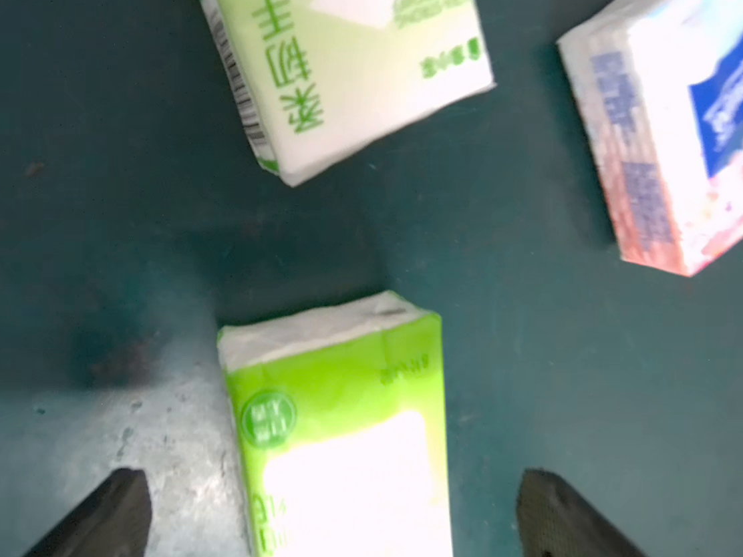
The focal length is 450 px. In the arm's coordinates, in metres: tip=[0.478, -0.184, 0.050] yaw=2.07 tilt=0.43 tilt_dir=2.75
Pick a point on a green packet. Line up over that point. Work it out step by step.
Green packet: pixel (335, 375)
Spot straight below the gripper: (326, 478)
Offset right in the picture ~ 0.002 m
Offset up in the picture ~ 0.023 m
Picture right, in the arm's axes = (cos(yaw), sin(yaw)) = (cos(2.07), sin(2.07)) = (-0.479, 0.878)
Picture up, in the arm's axes = (-sin(yaw), cos(yaw)) = (-0.878, -0.479)
Move = offset right * picture right + offset up * picture up = 0.002 * (-0.479, 0.878) + 0.023 * (-0.878, -0.479) = (-0.021, -0.009) m
Goal = tip + move = (0.478, -0.184) + (-0.021, -0.009) = (0.457, -0.193) m
Length of the move = sqrt((-0.021)**2 + (-0.009)**2) = 0.023 m
Lined up before the move (within 0.02 m)? 0.023 >= 0.02, so no
